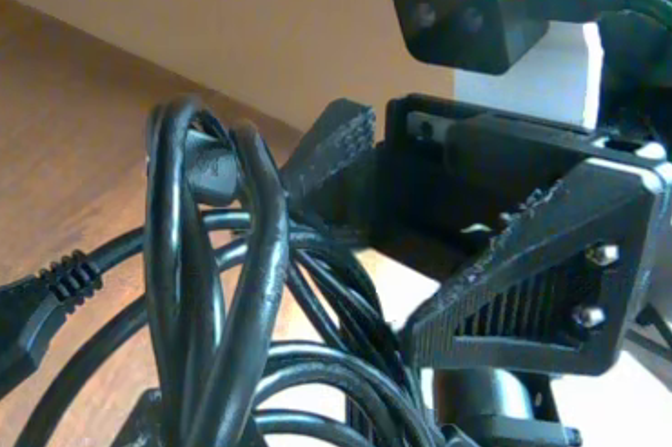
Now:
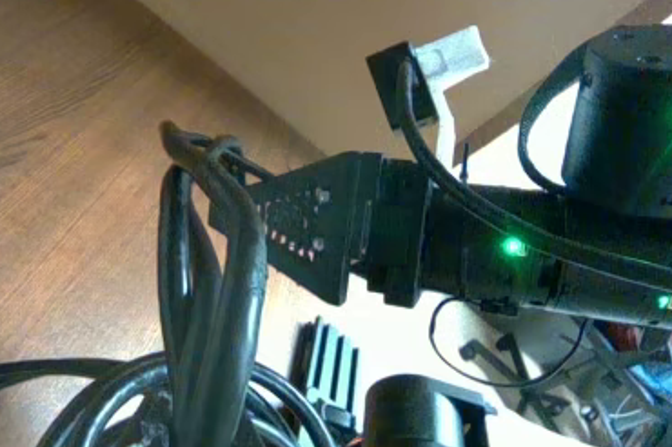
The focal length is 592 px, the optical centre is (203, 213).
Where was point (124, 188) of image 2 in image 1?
hidden
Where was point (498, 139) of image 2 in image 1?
hidden
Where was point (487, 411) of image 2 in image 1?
[552, 377]
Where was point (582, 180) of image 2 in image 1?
moved
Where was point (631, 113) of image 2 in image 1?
moved
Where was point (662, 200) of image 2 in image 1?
moved
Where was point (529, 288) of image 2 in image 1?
moved
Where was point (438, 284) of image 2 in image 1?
moved
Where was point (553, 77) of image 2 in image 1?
moved
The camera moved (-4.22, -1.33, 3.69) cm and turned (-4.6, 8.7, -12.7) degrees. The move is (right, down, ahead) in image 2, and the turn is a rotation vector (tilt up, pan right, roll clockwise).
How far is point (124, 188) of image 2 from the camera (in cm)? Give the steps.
Match in image 1: hidden, so can't triangulate
Depth by eye: about 57.8 cm
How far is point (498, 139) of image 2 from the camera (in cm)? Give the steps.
Match in image 1: hidden, so can't triangulate
Depth by eye: about 75.2 cm
